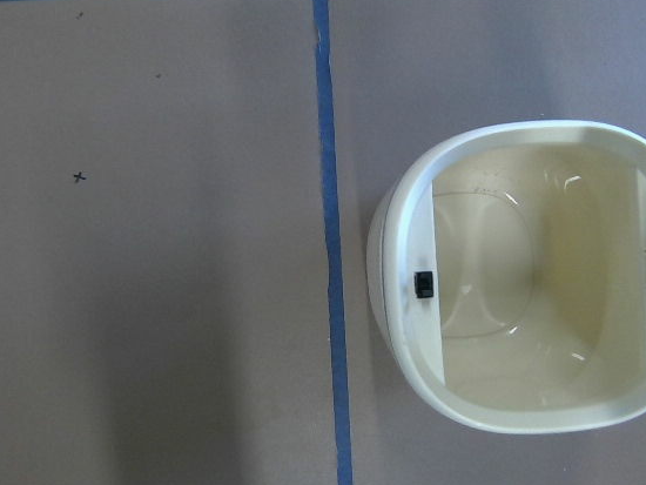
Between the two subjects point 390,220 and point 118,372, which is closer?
point 390,220

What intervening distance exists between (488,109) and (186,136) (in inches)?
8.07

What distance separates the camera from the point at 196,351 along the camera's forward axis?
0.37 metres

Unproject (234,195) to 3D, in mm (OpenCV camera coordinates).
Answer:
(-60, -32, 367)

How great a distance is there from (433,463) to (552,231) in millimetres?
176

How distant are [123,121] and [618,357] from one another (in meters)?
0.33

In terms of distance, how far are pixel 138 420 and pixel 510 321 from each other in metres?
0.26

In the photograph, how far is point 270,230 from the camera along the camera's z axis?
1.206 feet

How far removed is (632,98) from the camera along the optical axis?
37.4 cm

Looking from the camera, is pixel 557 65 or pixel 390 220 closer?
pixel 390 220

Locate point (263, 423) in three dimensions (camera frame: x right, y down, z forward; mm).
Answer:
(-40, 123, 368)

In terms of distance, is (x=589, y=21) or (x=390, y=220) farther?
(x=589, y=21)

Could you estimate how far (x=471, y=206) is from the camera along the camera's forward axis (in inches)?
14.49

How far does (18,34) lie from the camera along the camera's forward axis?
362 millimetres

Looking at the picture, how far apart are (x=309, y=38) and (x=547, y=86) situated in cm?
16.5

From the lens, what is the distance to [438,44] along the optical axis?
370 mm

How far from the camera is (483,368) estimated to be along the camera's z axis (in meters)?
0.35

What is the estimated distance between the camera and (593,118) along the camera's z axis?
37.3 cm

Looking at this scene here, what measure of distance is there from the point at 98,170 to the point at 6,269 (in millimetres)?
90

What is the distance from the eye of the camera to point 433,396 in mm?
231

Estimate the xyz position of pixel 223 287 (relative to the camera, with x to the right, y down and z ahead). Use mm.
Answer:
(-67, 30, 367)
